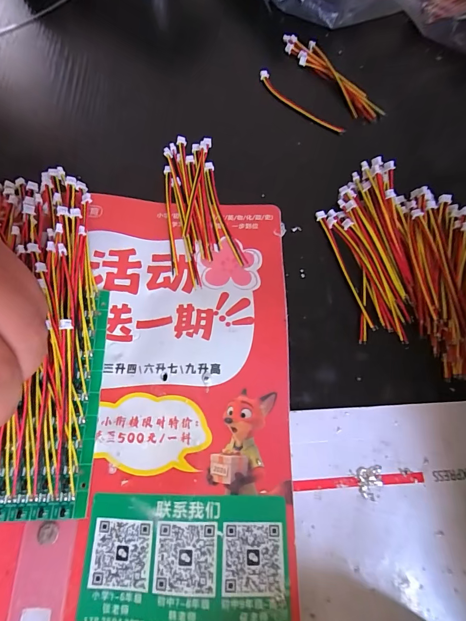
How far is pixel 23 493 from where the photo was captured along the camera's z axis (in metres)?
0.13

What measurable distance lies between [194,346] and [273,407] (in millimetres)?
47

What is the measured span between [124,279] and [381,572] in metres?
0.17

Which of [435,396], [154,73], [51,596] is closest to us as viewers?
[51,596]

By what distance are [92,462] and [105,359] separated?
0.04 m

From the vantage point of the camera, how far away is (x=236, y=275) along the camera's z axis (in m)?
0.17

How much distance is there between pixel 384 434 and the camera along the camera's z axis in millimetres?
150

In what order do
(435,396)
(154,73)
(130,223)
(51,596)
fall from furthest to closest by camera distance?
(154,73) → (130,223) → (435,396) → (51,596)

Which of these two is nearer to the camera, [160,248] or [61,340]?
[61,340]

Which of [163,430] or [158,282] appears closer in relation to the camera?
[163,430]

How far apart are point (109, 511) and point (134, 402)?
0.145 ft

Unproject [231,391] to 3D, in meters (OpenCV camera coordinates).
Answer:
(-0.001, 0.037, 0.150)

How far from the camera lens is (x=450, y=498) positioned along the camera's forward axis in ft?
0.47

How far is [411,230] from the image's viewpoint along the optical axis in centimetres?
17.5

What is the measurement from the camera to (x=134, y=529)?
13.1 cm

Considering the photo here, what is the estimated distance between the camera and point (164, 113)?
0.47 metres

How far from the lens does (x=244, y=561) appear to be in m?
0.13

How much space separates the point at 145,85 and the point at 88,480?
481 mm

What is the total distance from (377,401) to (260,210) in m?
0.12

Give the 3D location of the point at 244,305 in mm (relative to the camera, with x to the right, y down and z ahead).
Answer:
(6, -3, 162)

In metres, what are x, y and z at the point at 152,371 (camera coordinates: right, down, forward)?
(-0.038, 0.029, 0.154)

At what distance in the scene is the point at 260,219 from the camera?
0.18 m
